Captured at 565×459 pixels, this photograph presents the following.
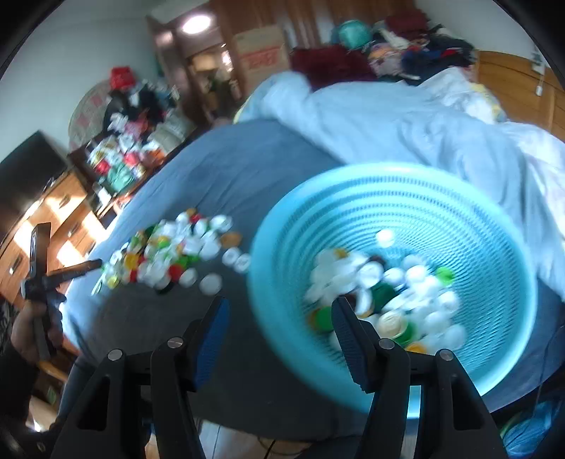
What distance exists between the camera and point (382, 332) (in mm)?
216

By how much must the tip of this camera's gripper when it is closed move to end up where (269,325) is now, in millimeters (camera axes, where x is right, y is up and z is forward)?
(-8, -30, 43)

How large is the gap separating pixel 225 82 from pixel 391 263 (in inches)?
169.68

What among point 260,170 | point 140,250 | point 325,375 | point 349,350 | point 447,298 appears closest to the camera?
point 349,350

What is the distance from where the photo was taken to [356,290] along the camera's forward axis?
10.00 inches

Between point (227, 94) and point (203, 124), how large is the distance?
1558mm

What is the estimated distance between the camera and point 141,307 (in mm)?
339

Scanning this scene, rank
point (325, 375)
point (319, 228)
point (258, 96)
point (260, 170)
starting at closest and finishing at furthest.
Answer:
1. point (325, 375)
2. point (319, 228)
3. point (260, 170)
4. point (258, 96)

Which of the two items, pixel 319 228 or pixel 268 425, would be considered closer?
pixel 268 425

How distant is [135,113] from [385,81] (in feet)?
6.647

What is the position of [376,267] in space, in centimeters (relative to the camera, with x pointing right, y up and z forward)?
(13.9, -3.2, 28.3)

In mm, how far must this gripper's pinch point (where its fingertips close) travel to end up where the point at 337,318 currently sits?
39

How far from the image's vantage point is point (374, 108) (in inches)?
26.50

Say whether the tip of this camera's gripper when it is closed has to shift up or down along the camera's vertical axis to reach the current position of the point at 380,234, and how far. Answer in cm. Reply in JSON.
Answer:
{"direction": "up", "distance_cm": 5.4}

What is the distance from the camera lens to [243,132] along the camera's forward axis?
40.73 inches

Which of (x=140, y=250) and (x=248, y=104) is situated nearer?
(x=140, y=250)

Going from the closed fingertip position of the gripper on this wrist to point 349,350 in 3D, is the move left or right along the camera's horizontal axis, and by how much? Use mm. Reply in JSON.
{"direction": "right", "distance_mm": 29}

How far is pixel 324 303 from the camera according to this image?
0.886ft

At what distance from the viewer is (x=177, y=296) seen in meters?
0.342

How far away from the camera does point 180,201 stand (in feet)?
2.020

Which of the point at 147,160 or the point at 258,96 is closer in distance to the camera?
the point at 258,96

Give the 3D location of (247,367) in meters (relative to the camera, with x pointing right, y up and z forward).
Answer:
(-0.040, -0.159, 0.249)

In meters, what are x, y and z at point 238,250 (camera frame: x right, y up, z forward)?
(-0.074, -0.010, 0.400)

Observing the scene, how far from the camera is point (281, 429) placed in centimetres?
18.7

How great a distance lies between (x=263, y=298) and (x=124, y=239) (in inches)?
23.05

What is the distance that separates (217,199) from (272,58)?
1.504 m

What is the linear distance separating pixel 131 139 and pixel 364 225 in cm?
188.7
